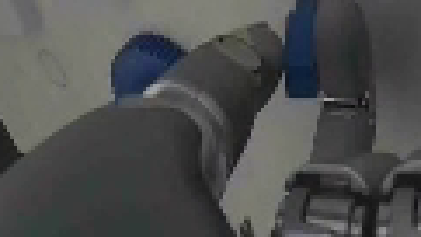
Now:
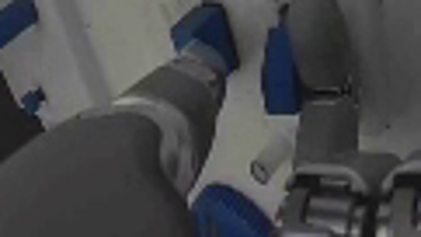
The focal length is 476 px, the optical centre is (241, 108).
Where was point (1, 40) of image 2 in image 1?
out of view
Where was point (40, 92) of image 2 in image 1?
out of view
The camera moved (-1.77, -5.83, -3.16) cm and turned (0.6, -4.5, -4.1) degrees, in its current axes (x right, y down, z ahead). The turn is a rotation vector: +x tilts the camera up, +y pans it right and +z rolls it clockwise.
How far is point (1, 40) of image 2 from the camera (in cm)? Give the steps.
Same point in image 1: out of view, so can't triangulate
Depth: about 24.6 cm
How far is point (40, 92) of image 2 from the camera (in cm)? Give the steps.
Same point in image 1: out of view, so can't triangulate
Depth: about 31.9 cm
